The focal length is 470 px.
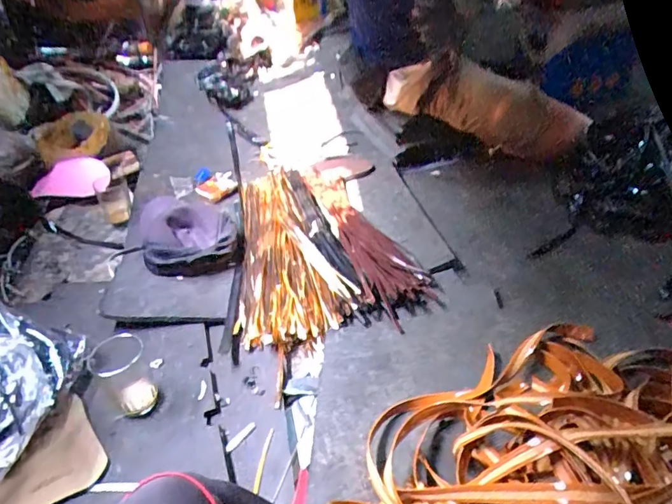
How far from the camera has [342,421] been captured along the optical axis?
23.12 inches

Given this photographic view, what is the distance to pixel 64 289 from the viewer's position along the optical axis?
34.42 inches

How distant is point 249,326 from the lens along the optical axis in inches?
29.08

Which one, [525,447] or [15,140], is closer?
[525,447]

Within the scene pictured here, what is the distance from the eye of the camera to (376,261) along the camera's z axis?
790 mm

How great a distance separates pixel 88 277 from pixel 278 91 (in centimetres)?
82.2

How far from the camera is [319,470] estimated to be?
54.4 cm

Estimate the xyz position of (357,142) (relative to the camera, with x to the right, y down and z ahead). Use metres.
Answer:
(0.056, -0.278, 1.210)

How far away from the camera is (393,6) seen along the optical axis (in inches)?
41.57

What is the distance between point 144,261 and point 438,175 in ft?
2.083

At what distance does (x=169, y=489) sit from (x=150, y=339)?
40.4 centimetres

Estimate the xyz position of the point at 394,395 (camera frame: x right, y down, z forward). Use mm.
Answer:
(75, 183, 607)

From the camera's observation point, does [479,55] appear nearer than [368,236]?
No

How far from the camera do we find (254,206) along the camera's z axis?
100.3 centimetres

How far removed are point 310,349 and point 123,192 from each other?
55.0 centimetres

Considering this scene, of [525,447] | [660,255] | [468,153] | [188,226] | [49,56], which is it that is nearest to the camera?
[525,447]

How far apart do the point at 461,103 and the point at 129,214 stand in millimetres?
742

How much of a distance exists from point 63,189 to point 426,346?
862 mm

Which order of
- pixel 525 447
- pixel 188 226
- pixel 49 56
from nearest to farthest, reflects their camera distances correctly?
1. pixel 525 447
2. pixel 188 226
3. pixel 49 56

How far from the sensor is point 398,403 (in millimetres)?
586

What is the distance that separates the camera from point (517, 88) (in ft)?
3.234

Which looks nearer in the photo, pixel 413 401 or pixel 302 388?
pixel 413 401

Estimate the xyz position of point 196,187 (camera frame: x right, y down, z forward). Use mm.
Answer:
(-319, -148, 1085)
